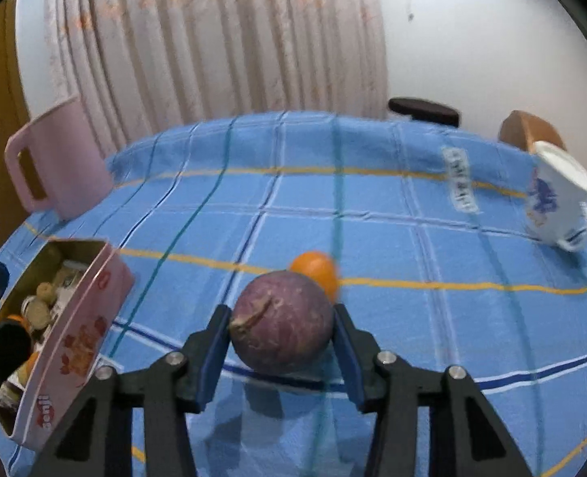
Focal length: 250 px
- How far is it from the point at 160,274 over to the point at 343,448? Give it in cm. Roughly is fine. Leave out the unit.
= 20
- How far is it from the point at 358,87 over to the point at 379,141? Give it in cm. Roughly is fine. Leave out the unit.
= 190
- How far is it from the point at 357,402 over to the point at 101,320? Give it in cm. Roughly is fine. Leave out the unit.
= 19
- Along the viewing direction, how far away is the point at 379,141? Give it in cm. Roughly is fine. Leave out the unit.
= 28
